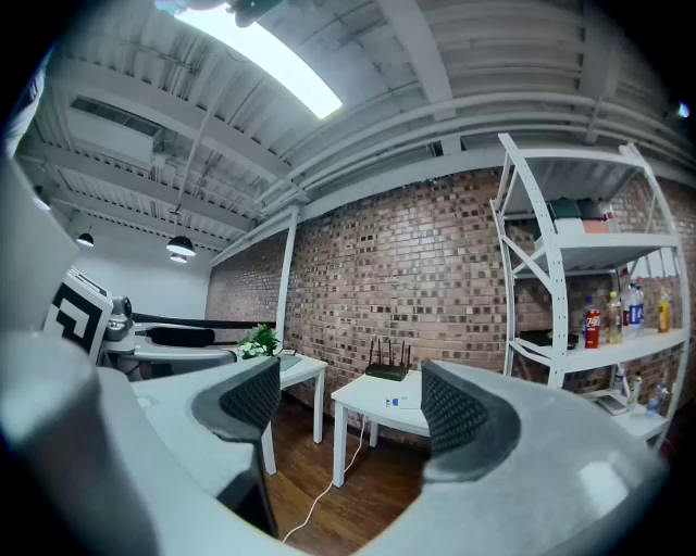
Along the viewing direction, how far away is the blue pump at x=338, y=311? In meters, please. not visible
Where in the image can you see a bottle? x=405, y=404
